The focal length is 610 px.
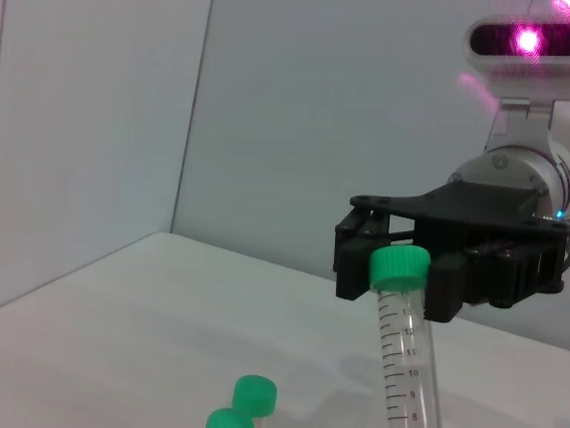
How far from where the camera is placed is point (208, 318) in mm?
619

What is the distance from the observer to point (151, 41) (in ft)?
2.153

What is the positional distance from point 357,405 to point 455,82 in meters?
0.420

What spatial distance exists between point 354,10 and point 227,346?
0.439 m

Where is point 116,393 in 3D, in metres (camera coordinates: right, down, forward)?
(-0.127, 0.135, 0.456)

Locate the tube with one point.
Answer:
(406, 370)

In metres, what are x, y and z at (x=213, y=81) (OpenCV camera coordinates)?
(-0.095, -0.177, 0.812)

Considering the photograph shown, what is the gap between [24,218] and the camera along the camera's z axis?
1.760ft

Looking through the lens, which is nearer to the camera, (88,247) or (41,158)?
(41,158)

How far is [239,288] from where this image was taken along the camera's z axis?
0.718 metres

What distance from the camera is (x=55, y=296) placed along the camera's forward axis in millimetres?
588

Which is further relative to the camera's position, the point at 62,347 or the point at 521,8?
the point at 521,8

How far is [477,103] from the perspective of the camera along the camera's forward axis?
2.451 ft

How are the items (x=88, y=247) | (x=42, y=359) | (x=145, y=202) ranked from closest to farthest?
(x=42, y=359)
(x=88, y=247)
(x=145, y=202)

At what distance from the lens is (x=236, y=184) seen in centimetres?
83.7

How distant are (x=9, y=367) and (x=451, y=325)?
0.519 metres

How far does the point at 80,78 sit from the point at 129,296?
0.222m

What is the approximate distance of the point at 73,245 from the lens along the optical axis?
24.79 inches
